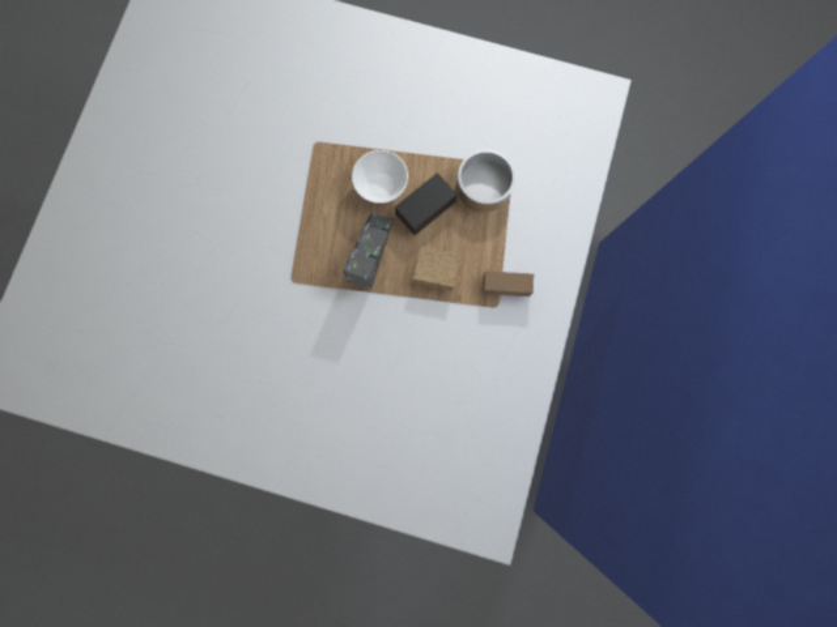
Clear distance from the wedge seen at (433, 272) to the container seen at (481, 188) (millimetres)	80
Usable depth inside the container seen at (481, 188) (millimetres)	39
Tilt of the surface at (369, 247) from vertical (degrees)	59
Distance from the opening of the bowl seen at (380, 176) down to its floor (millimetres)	39
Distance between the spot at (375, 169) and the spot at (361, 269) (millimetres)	198
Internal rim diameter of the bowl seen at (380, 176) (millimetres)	88
